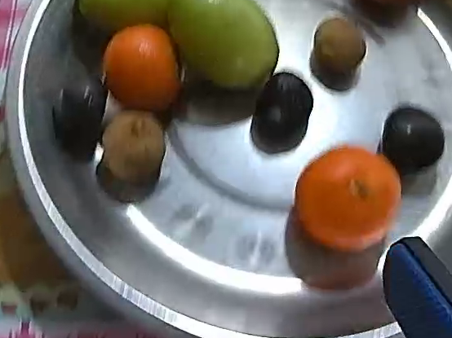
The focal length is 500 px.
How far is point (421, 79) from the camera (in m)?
0.22
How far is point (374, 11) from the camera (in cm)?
23.6
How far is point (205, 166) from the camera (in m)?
0.21
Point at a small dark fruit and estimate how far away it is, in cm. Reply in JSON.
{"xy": [80, 103], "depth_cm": 19.8}
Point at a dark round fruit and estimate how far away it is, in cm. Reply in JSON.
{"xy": [411, 133], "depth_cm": 18.4}
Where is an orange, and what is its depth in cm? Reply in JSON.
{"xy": [139, 63], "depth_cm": 19.7}
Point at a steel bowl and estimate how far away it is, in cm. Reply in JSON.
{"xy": [207, 258], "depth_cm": 18.8}
